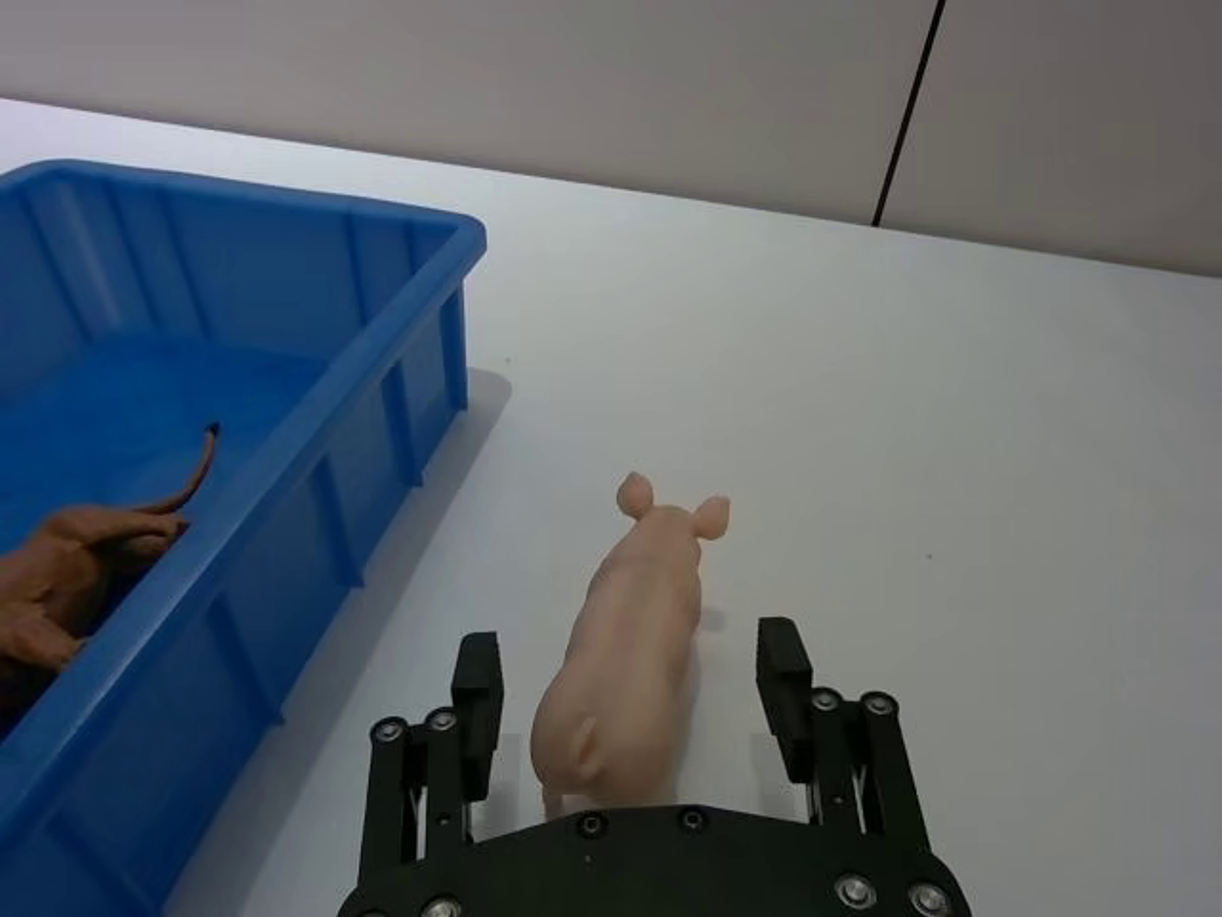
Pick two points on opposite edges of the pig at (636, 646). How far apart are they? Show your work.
True size ≈ 2.9 cm
Edge pixels: (572, 633), (693, 658)
Size in pixels = √((693 − 572)² + (658 − 633)²) = 124 px
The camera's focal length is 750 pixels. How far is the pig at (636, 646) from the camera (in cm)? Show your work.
Depth = focal length × true size ÷ size in pixels = 750 × 2.9 ÷ 124 = 17.5 cm
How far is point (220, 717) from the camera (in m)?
0.168
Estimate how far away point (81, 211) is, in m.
0.281
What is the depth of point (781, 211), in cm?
47.8
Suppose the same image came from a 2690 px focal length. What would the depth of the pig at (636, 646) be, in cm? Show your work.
Depth = focal length × true size ÷ size in pixels = 2690 × 2.9 ÷ 124 = 62.9 cm
